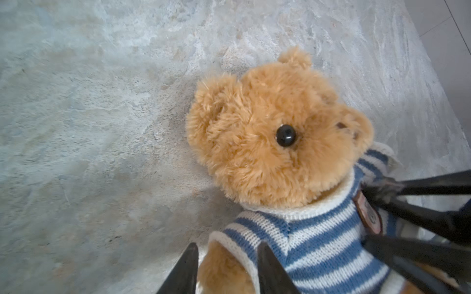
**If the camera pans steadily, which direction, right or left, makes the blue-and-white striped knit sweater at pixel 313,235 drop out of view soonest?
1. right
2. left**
2

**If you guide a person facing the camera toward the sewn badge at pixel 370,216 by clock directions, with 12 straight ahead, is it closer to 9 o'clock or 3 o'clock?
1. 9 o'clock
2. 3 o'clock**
1

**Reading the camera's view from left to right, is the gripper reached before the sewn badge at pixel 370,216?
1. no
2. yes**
2

